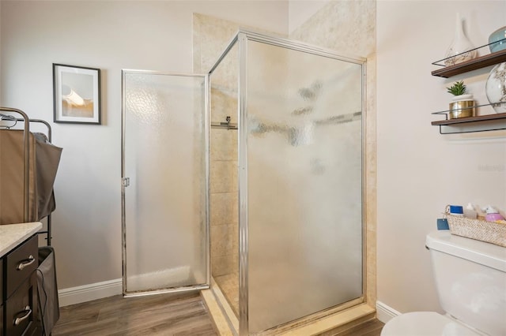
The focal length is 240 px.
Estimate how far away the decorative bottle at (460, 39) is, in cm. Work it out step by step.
Edges: (459, 13), (444, 65)
Physical span ≈ 26.6 cm
Apparent span = sqrt((459 - 444)^2 + (65 - 13)^2) = 54 px
Distance = focal length * physical span / apparent span = 240 * 26.6 / 54 = 118.2 cm
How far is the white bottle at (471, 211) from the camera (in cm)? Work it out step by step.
Edges: (470, 203), (470, 218)
Physical span ≈ 7.7 cm
Apparent span = 218 - 203 = 15 px
Distance = focal length * physical span / apparent span = 240 * 7.7 / 15 = 123.2 cm
